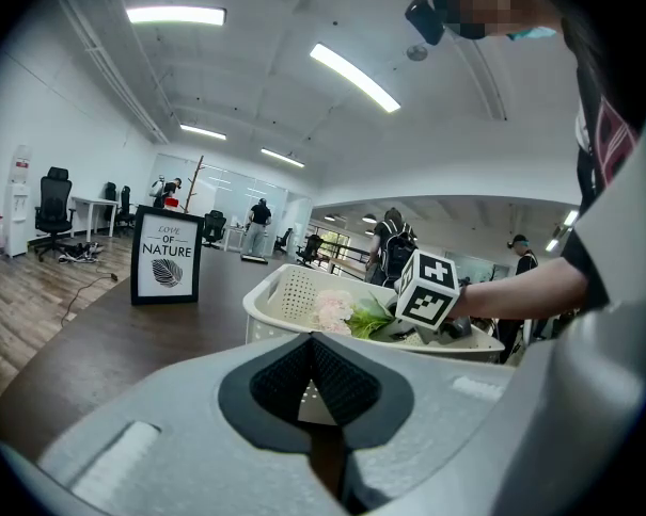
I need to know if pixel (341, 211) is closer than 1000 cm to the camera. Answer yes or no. yes
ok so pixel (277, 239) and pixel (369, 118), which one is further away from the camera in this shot pixel (277, 239)
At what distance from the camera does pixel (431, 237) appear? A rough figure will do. 387 cm
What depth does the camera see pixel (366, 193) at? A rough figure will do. 355 cm
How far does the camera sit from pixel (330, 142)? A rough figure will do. 376 cm
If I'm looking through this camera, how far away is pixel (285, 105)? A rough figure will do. 268 cm
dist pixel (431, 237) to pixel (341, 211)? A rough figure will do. 279 cm
